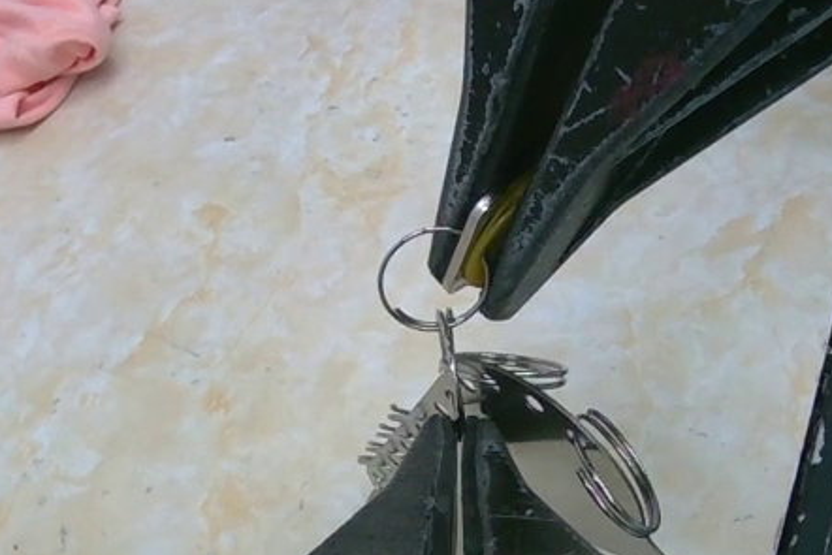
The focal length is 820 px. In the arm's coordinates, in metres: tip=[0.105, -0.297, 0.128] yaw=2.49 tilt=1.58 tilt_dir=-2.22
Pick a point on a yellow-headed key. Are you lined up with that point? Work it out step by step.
Yellow-headed key: pixel (488, 234)
Where the gripper would land if lowered straight down: (461, 442)
Offset right in the image ≈ 0.012 m
Offset up in the image ≈ 0.011 m
Image right, in the arm's axes = (cos(yaw), sin(yaw)) = (cos(2.49), sin(2.49)) = (-0.795, 0.606)
Image up, in the arm's axes = (-sin(yaw), cos(yaw)) = (-0.606, -0.795)
Move = offset right × image right + offset up × image up = 0.012 × (-0.795, 0.606) + 0.011 × (-0.606, -0.795) = (-0.016, -0.001) m
Target = tip + move = (0.105, -0.297) + (-0.016, -0.001) = (0.089, -0.298) m
Distance to move = √((-0.016)² + (-0.001)²) = 0.016 m
Lined up (within 0.02 m)? 0.016 < 0.02, so yes
